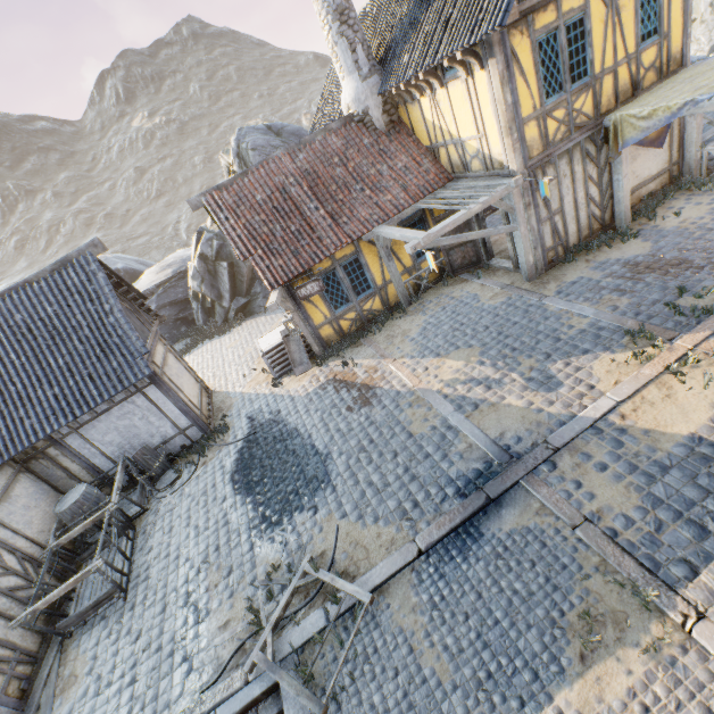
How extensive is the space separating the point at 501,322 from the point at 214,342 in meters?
14.0

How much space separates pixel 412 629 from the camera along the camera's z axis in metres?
5.14

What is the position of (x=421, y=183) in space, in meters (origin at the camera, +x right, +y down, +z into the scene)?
(1.98, -5.33, 11.20)

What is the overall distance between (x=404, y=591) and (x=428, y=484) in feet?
5.97

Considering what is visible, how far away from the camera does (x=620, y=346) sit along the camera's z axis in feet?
24.1

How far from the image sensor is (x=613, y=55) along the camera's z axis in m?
8.69

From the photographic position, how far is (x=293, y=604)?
613cm

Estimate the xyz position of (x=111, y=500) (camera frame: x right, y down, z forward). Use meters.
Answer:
(-6.05, 3.56, 9.01)

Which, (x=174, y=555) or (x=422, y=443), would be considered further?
(x=174, y=555)

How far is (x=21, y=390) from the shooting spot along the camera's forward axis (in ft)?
30.2

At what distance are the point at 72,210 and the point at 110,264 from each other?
46704mm

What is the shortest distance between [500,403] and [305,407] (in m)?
5.36

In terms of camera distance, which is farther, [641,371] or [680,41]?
[680,41]

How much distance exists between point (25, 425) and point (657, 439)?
43.7 ft

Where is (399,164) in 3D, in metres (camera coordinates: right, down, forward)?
(1.34, -6.03, 11.41)

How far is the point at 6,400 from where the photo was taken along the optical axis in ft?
30.0

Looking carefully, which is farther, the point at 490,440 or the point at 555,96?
the point at 555,96

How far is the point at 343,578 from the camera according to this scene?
20.0 feet

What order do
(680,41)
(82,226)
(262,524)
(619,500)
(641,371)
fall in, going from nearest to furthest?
(619,500)
(641,371)
(262,524)
(680,41)
(82,226)

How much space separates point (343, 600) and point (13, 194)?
96692 millimetres

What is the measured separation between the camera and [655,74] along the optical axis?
934 centimetres

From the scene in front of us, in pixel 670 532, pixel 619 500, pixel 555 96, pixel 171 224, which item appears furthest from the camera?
pixel 171 224

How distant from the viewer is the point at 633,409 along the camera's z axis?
619 centimetres
